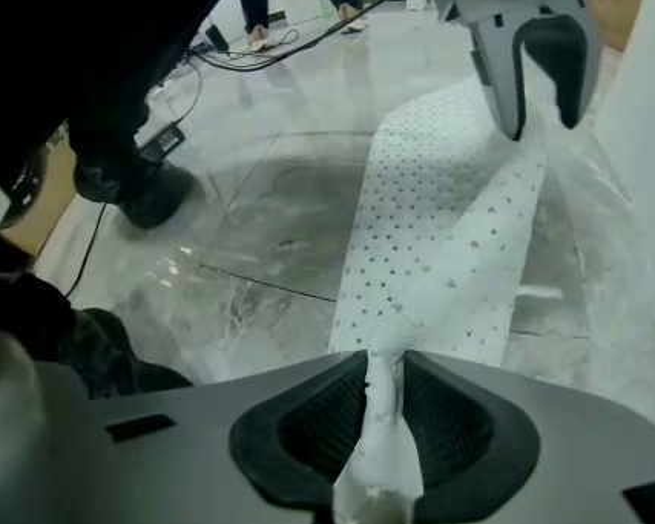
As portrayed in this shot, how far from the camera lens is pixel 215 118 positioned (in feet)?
1.59

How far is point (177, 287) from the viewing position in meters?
0.27

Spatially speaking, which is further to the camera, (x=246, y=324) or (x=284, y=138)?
(x=284, y=138)

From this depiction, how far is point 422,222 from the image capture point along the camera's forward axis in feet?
0.67

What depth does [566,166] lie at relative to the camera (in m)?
0.17

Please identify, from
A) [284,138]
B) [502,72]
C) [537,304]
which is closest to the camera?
[502,72]

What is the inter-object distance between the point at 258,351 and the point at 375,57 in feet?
2.15

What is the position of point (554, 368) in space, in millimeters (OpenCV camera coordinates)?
(164, 88, 114)

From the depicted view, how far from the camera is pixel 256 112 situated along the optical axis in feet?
1.39

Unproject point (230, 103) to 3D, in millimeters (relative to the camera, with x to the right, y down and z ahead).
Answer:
(-262, -385, 507)

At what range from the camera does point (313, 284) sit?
0.703 feet

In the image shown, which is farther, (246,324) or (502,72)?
(246,324)

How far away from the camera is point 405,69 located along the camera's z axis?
1.229 feet

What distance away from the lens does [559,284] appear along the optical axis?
0.446ft

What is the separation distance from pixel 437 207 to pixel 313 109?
30.2 centimetres

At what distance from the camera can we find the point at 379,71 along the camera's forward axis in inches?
15.47

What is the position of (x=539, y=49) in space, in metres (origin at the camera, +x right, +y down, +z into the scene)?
(0.169, -0.184, 0.094)

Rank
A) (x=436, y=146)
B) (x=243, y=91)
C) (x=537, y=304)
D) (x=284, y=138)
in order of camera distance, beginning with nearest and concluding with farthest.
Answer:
(x=537, y=304) → (x=436, y=146) → (x=284, y=138) → (x=243, y=91)

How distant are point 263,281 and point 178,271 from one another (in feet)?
0.43

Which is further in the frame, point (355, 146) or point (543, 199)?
point (355, 146)

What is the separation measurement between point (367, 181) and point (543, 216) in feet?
0.65

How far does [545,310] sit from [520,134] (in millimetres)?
150

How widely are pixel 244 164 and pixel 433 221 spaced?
0.29 m
